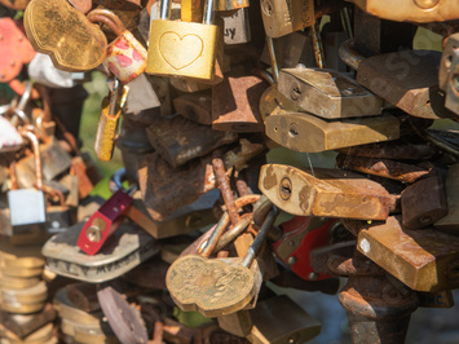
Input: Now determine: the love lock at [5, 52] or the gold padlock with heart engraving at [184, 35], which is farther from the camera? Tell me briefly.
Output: The more distant is the love lock.
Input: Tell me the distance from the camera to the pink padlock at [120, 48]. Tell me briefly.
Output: Roughly 590 mm from the viewpoint.
